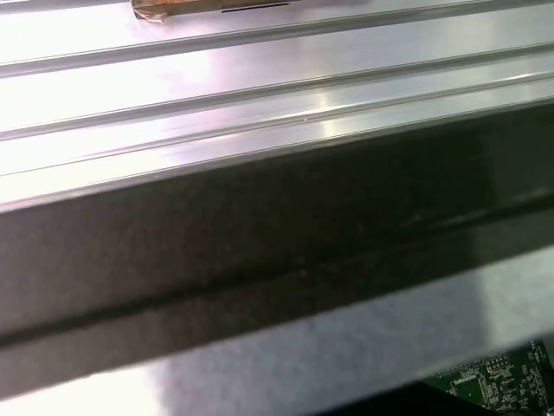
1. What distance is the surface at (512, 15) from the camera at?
24.0 cm or so.
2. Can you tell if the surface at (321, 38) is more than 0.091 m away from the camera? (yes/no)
yes
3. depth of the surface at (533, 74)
Its depth is about 23.6 cm.
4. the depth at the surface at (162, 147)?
About 20.0 cm.
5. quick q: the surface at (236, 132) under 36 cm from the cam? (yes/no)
yes
